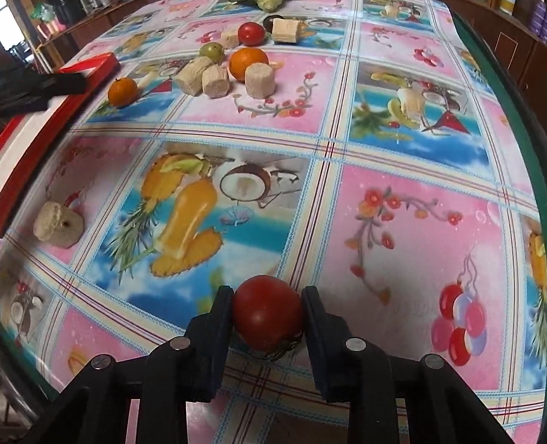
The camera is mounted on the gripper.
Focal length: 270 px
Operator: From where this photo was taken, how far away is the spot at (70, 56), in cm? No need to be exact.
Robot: The spot at (70, 56) sits about 138 cm away.
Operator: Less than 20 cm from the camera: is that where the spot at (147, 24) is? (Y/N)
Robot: N.
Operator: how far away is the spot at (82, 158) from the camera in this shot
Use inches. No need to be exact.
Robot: 8 in from the camera.
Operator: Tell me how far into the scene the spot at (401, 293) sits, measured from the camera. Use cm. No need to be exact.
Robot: Roughly 13 cm from the viewpoint.
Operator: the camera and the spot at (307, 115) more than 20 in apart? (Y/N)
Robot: N.
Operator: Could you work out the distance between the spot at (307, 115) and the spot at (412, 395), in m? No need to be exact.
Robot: Estimated: 0.19 m.
